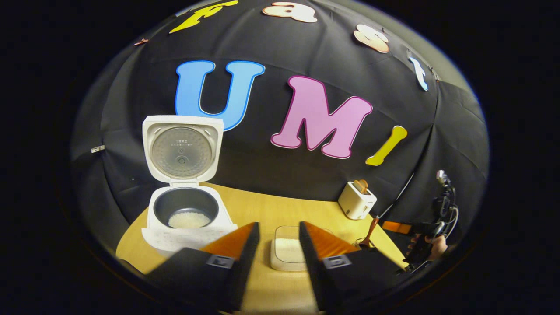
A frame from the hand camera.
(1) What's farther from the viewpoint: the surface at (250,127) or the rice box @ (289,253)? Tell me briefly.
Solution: Farther: the surface at (250,127)
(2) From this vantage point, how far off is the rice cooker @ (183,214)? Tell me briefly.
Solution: 374mm, roughly.
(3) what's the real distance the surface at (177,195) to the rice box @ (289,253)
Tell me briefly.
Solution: approx 427mm
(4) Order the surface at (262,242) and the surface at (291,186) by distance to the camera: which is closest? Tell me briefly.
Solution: The surface at (262,242) sits closer.
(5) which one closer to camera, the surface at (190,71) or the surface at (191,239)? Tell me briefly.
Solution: The surface at (191,239) is in front.
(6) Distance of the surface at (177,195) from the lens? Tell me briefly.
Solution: The surface at (177,195) sits about 363mm away.
